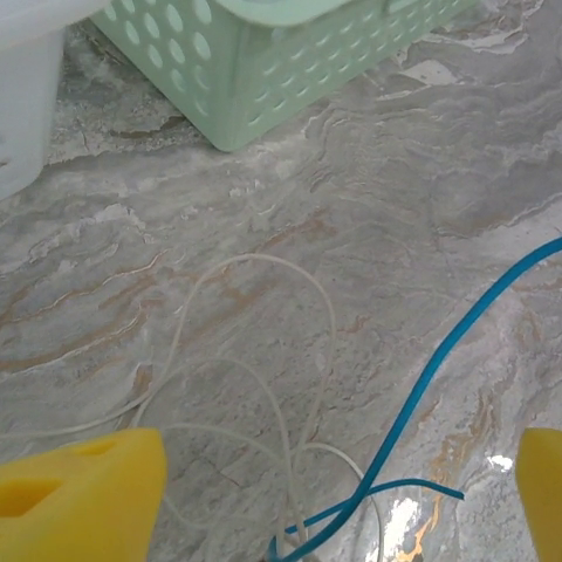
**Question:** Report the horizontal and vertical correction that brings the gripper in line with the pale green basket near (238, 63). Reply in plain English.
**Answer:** 1.3 in left and 2.8 in up in the end effector's frame.

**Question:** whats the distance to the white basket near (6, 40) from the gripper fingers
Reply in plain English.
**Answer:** 4.0 in, roughly.

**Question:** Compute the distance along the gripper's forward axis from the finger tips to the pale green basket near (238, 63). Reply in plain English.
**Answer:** 3.9 in more.

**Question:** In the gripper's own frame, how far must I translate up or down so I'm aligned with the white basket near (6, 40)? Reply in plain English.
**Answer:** The gripper's vertical error to the white basket near (6, 40), expressed in its own frame, is 3.0 in up.

